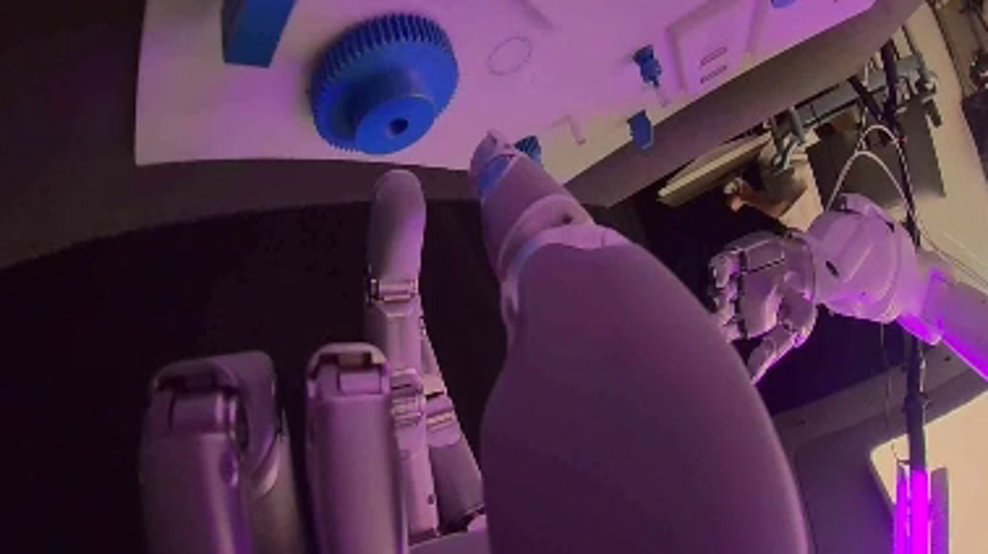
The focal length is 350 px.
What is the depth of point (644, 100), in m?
0.263
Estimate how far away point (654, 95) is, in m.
0.258
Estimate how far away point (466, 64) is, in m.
0.149
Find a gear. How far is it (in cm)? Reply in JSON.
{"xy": [385, 82], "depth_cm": 11.5}
